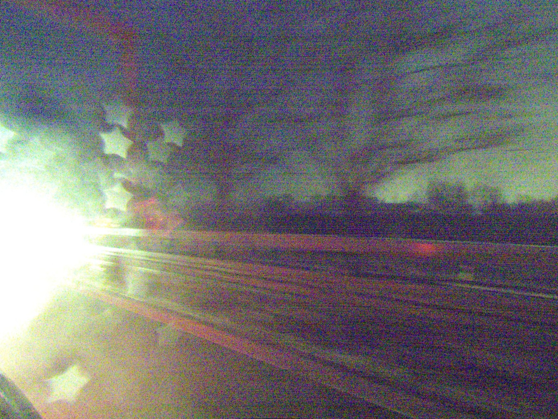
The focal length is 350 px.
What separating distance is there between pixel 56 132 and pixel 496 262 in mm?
22891

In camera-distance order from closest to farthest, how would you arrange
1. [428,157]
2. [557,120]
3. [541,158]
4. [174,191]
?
[557,120]
[428,157]
[541,158]
[174,191]

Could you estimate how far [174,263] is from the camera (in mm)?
26414

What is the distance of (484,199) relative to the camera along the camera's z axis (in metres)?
12.3

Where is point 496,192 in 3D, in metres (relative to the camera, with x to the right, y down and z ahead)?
(7.56, -0.57, 12.13)

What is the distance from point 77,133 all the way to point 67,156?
73.1 inches

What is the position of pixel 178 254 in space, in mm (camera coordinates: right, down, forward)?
(-7720, 3377, 26737)

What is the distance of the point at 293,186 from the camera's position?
1382 centimetres

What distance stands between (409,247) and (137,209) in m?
8.45

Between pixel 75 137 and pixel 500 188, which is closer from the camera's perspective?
pixel 500 188

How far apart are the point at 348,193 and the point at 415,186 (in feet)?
17.1

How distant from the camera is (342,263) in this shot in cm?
1020

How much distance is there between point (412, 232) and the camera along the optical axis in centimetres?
364

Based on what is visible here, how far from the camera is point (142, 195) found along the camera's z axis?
33.7 ft

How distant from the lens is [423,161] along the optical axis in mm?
9746

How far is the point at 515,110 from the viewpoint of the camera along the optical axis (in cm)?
744

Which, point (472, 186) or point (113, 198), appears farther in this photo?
point (472, 186)

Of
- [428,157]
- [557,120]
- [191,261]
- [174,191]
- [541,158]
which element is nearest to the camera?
[557,120]

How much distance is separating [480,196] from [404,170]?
419 cm

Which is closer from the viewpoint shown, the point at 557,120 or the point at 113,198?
the point at 557,120

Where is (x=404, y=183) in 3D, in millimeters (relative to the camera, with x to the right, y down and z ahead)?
(3614, -725, 10059)

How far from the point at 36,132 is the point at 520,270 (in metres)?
25.1

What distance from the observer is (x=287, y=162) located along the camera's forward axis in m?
13.5
